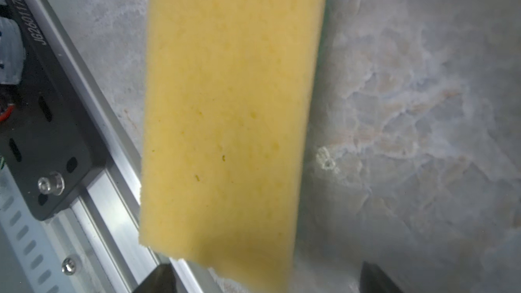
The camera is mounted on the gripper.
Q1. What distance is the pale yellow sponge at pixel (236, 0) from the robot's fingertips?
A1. I'd put it at 94 millimeters.

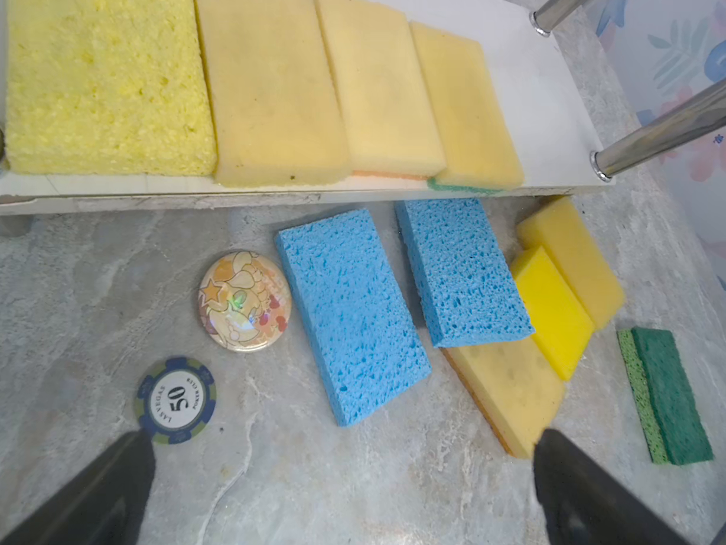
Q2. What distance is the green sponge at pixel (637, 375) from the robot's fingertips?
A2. I'd put it at 427 millimeters.

